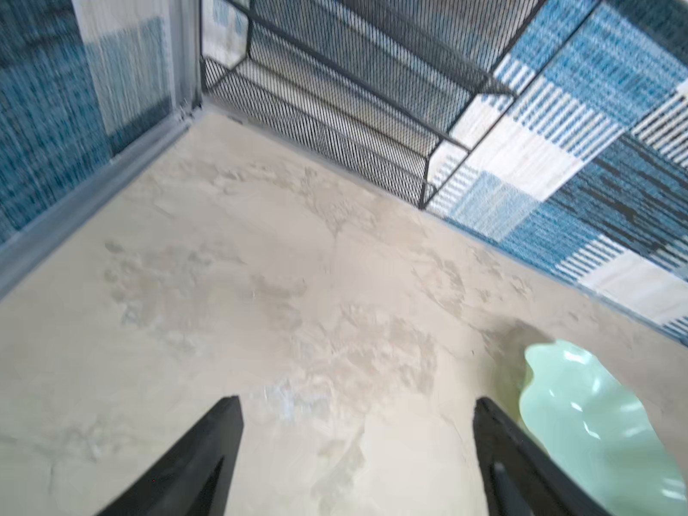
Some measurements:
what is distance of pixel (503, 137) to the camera 0.453 m.
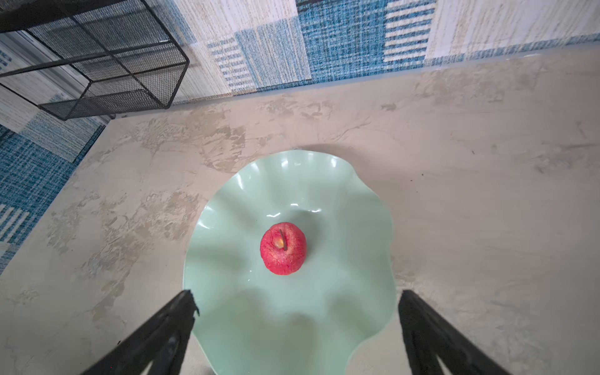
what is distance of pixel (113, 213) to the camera 0.410 m.
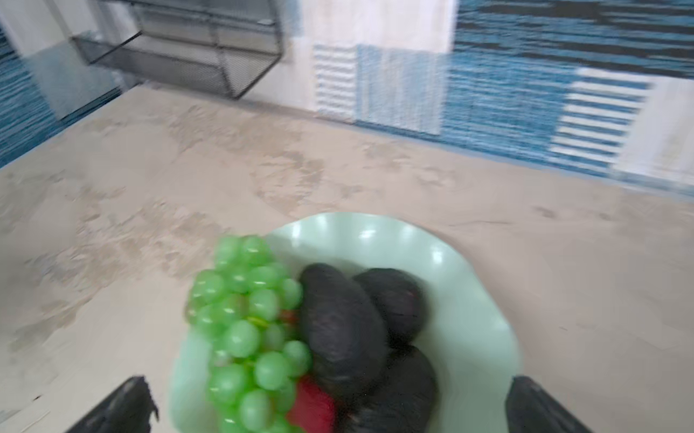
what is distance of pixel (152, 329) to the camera 0.335 m.
